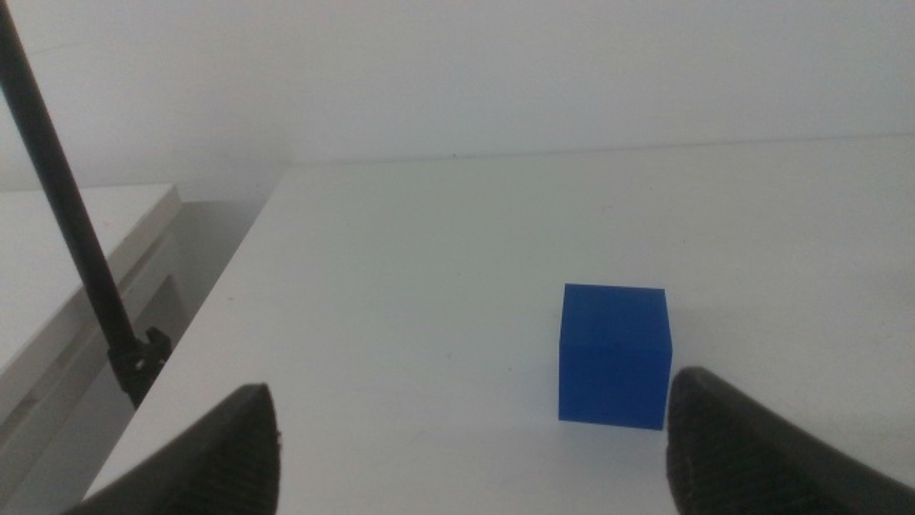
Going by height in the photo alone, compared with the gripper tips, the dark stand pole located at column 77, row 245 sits higher.
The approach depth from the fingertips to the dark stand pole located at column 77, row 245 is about 29.6 cm.
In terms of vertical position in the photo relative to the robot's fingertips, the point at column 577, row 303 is further up.
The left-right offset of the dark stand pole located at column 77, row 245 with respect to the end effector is 24.9 cm left.
